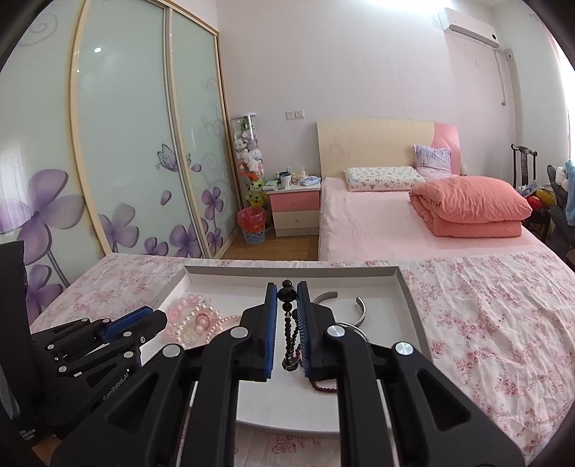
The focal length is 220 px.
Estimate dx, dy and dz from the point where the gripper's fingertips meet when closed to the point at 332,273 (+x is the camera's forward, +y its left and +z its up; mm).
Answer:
(159, -60, -17)

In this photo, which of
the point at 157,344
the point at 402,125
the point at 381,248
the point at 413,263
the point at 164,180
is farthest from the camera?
the point at 402,125

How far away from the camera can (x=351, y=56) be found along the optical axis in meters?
1.535

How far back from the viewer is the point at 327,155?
1.946m

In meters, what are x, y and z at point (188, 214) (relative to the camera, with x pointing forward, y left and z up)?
(1.485, 0.705, 0.132)

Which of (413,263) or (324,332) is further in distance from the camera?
(413,263)

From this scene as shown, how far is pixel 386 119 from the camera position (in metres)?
1.711

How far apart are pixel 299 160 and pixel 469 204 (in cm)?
160.6

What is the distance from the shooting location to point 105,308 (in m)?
0.282

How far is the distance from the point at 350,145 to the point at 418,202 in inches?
36.87

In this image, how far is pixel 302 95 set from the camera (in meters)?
1.800

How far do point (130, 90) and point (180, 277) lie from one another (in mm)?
1225

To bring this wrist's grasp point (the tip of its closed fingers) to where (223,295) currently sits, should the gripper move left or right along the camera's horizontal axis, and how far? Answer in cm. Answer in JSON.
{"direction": "left", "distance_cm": 9.3}

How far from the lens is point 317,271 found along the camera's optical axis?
293mm

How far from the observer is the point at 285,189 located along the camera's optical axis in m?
1.875

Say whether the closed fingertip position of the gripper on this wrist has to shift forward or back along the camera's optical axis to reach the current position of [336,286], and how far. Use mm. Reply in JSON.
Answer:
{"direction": "forward", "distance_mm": 158}

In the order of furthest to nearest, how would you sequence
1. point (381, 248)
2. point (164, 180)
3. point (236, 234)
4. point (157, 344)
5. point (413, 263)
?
point (236, 234), point (164, 180), point (381, 248), point (413, 263), point (157, 344)

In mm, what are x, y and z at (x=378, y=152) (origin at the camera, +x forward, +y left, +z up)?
(1844, -847, 748)

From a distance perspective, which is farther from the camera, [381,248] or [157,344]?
[381,248]

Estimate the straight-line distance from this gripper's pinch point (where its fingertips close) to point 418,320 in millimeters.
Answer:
153

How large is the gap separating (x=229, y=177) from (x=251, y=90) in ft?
3.006

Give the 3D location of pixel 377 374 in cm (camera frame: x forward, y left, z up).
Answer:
(6.5, -3.4, -5.3)

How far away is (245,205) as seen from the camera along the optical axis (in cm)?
231.4

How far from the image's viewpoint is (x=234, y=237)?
7.083ft

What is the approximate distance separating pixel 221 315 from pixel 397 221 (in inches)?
43.94

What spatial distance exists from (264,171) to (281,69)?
3.555 ft

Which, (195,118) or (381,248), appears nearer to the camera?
(381,248)
